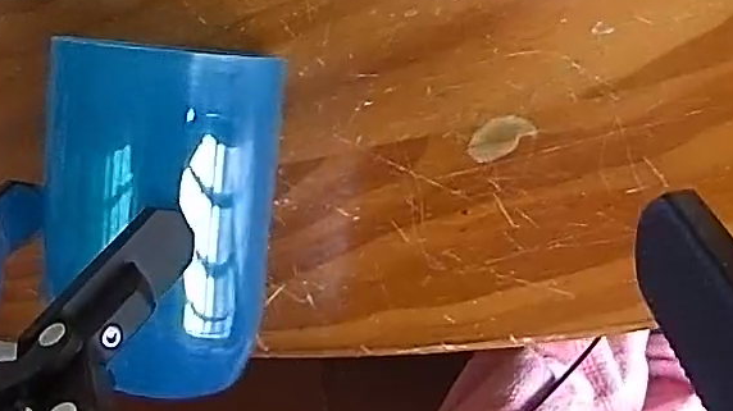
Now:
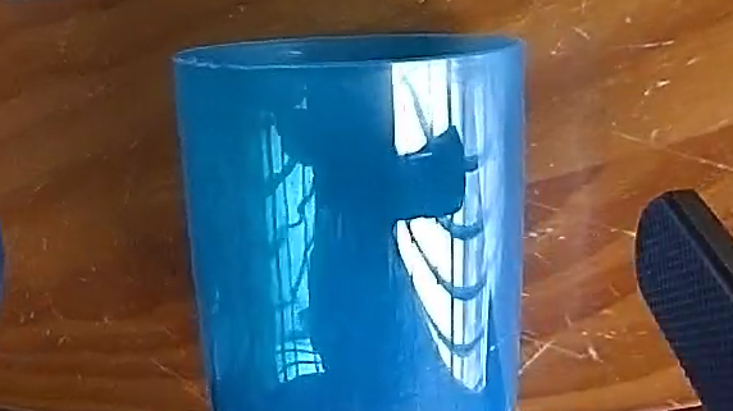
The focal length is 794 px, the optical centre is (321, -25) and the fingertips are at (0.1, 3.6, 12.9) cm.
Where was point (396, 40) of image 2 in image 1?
[202, 51]
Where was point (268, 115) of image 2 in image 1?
[110, 96]
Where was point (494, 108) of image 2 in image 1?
[254, 109]
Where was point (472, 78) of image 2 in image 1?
[243, 85]
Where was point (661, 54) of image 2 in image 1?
[369, 83]
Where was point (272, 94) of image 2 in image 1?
[114, 79]
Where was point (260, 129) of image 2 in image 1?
[104, 106]
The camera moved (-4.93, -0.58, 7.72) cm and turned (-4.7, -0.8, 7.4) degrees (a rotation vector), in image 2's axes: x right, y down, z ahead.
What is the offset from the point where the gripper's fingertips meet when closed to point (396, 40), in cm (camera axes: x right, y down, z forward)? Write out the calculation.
Same point in image 1: (202, 51)
Lens distortion: small
Without the rotation = (202, 51) rotated by (4.7, 0.8, -7.4) degrees = (220, 0)
Parallax in x = 220 - 396 = -176 px
Pixels from centre = 220 - 321 = -101 px
Depth = (focal length * move right - pixels from centre * move ahead) / parallax = (794 * (-4.93) - (-101) * 7.72) / (-176) = (-3914.42 - (-779.72)) / (-176) = -3134.7 / (-176) = 17.8 cm
Right of the camera = (x - centre x) * depth / focal length = (396 - 321) * 17.8 / 794 = 1.7 cm
Down from the camera = (y - centre y) * depth / focal length = (40 - (-25)) * 17.8 / 794 = 1.5 cm
Offset = (right, down, depth) - fingertips = (1.7, 1.5, 17.8) - (0.1, 3.6, 12.9) = (1.6, -2.1, 4.9) cm
Between the fingers? no
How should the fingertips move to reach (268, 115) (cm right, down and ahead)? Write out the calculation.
Same point in image 1: (110, 96)
Lens distortion: too large to triangulate
Depth by eye ~ 12.9 cm
Right of the camera = (x - centre x) * depth / focal length = (268 - 321) * 12.9 / 794 = -0.9 cm
Down from the camera = (y - centre y) * depth / focal length = (115 - (-25)) * 12.9 / 794 = 2.3 cm
Offset = (right, down, depth) - fingertips = (-0.9, 2.3, 12.9) - (0.1, 3.6, 12.9) = (-1.0, -1.3, 0.0) cm
Between the fingers? maybe
